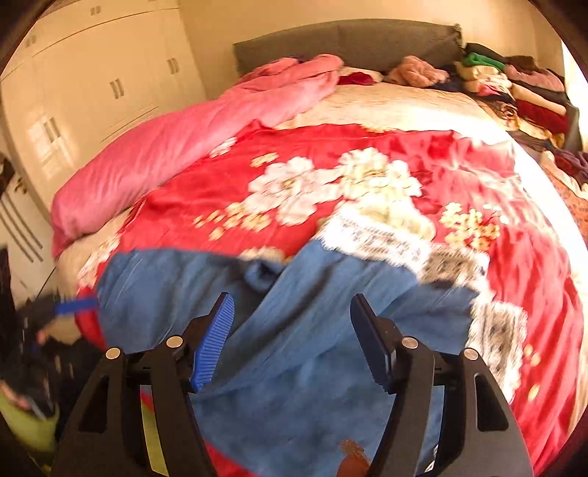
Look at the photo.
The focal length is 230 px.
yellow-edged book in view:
NO.
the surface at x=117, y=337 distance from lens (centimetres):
20.5
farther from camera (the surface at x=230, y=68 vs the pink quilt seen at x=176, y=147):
surface at x=230, y=68
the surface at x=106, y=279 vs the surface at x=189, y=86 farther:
surface at x=189, y=86
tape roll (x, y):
Can't see any tape roll.
